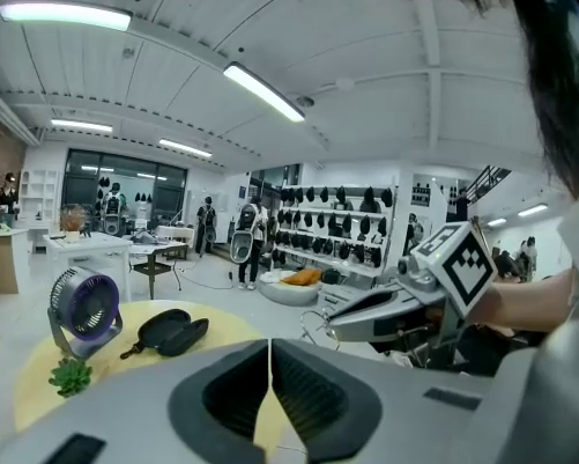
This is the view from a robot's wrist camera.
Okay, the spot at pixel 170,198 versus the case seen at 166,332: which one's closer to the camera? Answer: The case seen at 166,332 is nearer the lens.
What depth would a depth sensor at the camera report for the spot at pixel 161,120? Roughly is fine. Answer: 2.5 m.
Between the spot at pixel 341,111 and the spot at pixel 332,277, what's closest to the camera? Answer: That's the spot at pixel 341,111.
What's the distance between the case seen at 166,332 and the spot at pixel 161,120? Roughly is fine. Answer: About 3.8 m, straight-line.
